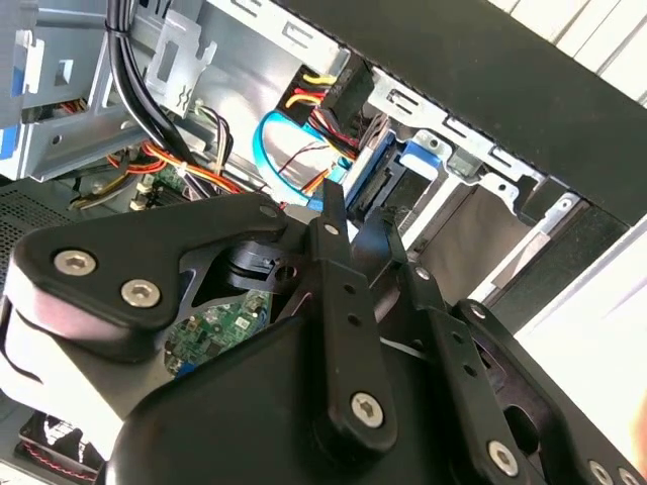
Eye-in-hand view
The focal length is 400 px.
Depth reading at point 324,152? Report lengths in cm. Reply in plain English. The z-distance from the camera to point 324,152 is 34.1 cm.
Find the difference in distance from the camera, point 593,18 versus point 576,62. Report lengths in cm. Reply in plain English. The distance from the camera to point 593,18 minus the distance to point 576,62 comes out to 13.9 cm.
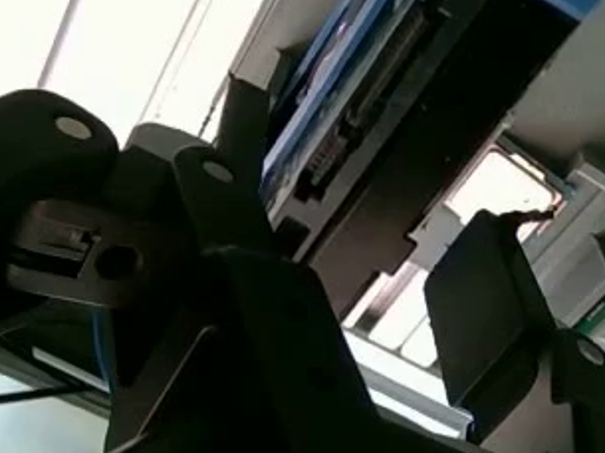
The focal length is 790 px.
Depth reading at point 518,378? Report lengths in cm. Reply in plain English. The z-distance from the camera to point 518,378 is 12.4 cm.
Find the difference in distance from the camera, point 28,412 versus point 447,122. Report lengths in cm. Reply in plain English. The distance from the camera to point 28,412 minus the distance to point 447,122 comes out to 119.5 cm.
